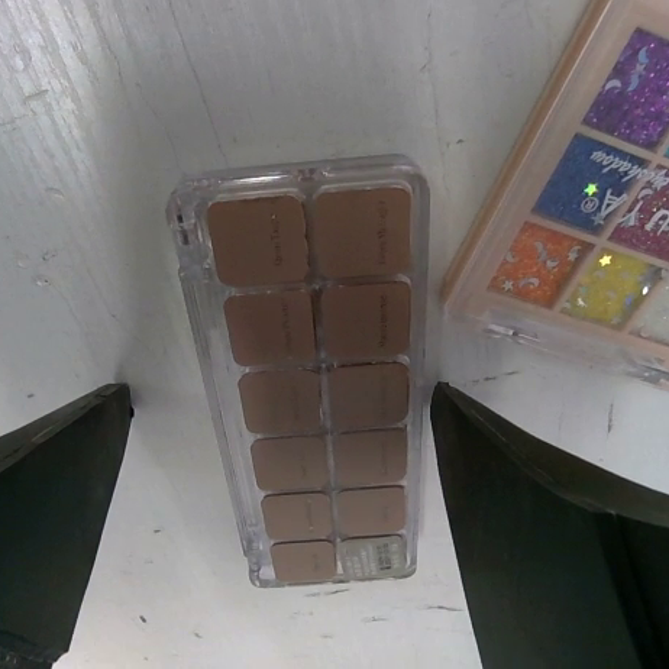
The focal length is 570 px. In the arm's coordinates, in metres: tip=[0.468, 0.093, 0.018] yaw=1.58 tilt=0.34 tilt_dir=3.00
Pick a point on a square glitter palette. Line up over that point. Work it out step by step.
Square glitter palette: pixel (614, 249)
Spot straight below the gripper: (280, 393)
Error right in the image: about 0.073 m
Error up in the image: about 0.043 m
Image right, in the arm's axes = (cos(yaw), sin(yaw)) = (cos(1.58), sin(1.58)) = (-0.009, 1.000)
Image up, in the arm's axes = (-sin(yaw), cos(yaw)) = (-1.000, -0.009)
Move = error right * image right + error up * image up = 0.073 * (-0.009, 1.000) + 0.043 * (-1.000, -0.009) = (-0.044, 0.073) m
Target = tip + move = (0.468, 0.093) + (-0.044, 0.073) = (0.424, 0.166) m
Length of the move = sqrt((-0.044)^2 + 0.073^2) = 0.085 m
Lined up before the move (within 0.02 m)? 0.085 >= 0.02, so no
